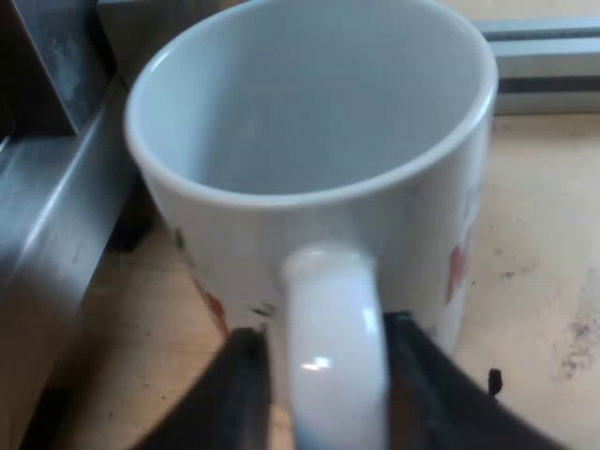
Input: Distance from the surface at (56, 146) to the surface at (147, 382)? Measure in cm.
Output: 8.6
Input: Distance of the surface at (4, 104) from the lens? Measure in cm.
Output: 19.4
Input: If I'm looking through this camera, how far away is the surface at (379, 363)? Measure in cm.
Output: 9.8
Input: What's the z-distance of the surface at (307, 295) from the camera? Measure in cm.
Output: 11.0
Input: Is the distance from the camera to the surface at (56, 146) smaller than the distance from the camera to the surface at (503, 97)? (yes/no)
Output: yes
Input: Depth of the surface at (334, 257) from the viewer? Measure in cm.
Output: 11.3
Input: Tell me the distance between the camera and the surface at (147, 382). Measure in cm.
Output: 19.5
